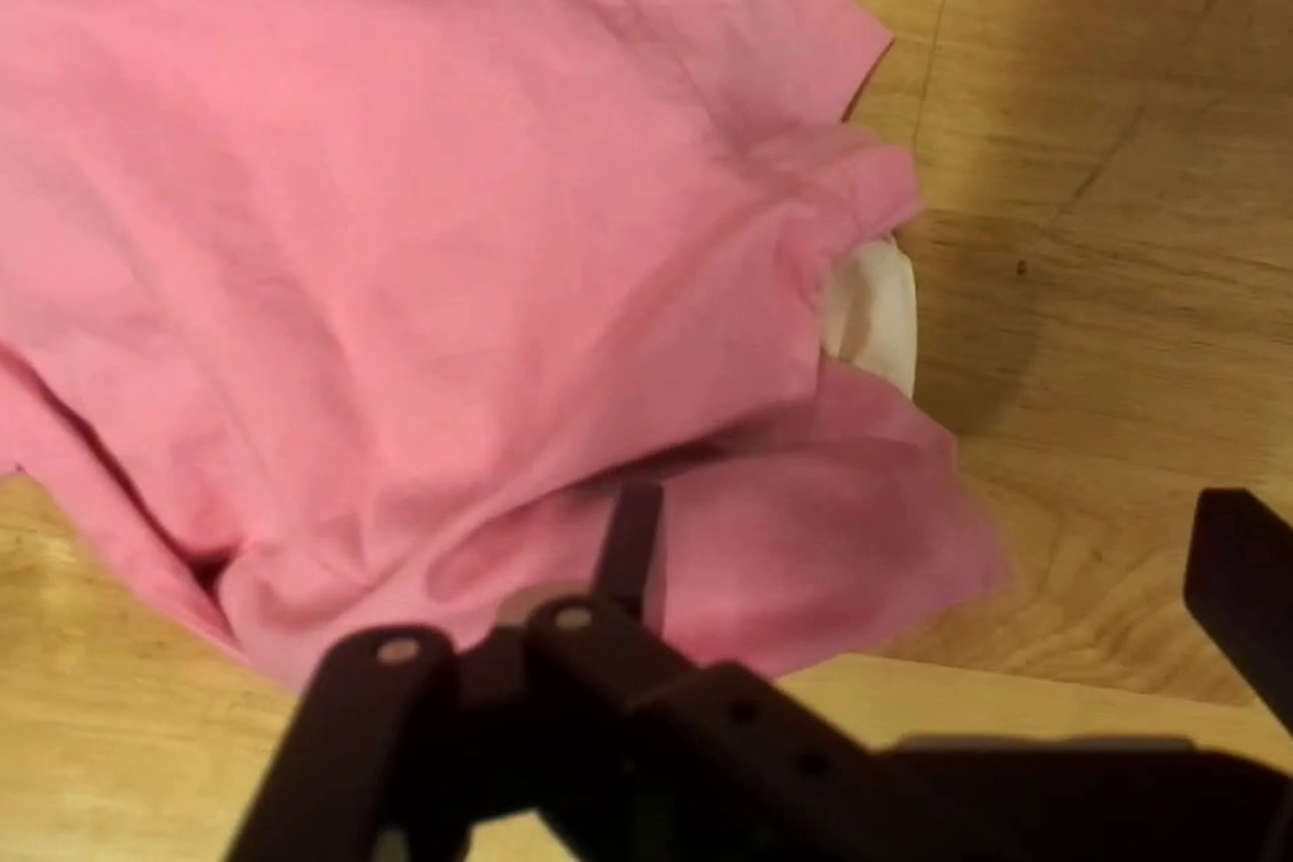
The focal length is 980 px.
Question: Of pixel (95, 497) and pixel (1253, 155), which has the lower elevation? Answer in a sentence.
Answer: It's pixel (1253, 155).

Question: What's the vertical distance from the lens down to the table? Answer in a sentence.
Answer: The camera is at 29.6 cm.

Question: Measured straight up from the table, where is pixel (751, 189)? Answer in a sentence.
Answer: Its height is 8.0 cm.

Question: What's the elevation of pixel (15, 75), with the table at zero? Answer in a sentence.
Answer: It's 6.8 cm up.

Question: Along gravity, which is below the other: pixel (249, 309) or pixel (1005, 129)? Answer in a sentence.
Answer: Pixel (1005, 129) is lower.

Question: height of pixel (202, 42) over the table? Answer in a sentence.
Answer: It's 7.2 cm up.

